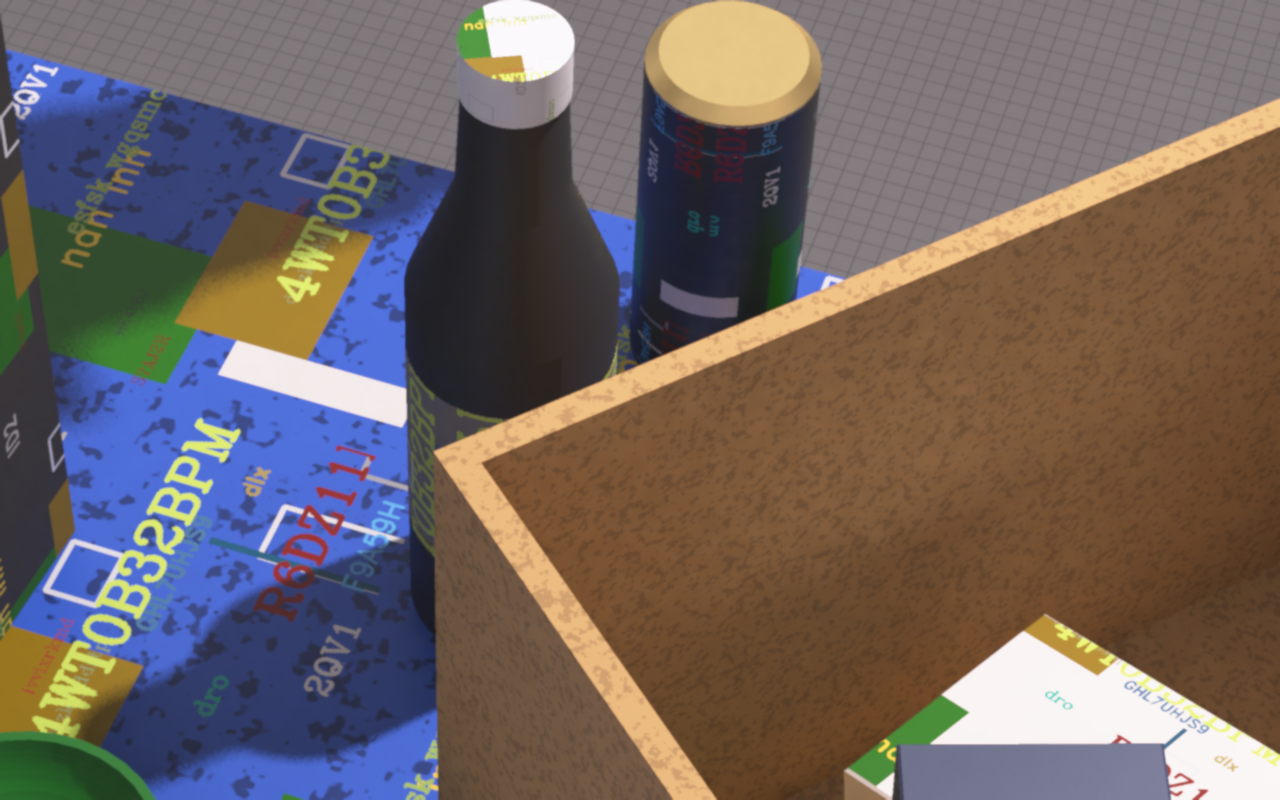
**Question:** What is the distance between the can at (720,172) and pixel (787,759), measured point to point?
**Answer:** It's about 6.9 in.

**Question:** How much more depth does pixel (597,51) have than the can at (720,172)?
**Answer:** Close to 43.3 in.

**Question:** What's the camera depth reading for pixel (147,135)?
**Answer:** Around 45.6 in.

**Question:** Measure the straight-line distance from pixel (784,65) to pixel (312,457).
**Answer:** ~7.9 in

